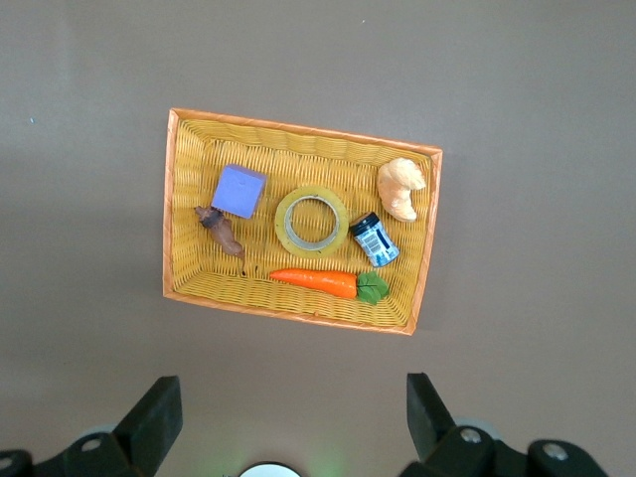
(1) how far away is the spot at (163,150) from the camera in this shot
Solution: I'd say 61.3 cm.
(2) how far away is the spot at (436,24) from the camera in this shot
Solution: I'd say 57.4 cm.
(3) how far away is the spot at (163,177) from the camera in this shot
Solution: I'd say 61.8 cm.
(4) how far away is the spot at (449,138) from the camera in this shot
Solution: I'd say 59.8 cm.
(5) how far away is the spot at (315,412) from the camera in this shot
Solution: I'd say 66.9 cm.
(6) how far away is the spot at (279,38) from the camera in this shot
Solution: I'd say 58.3 cm.
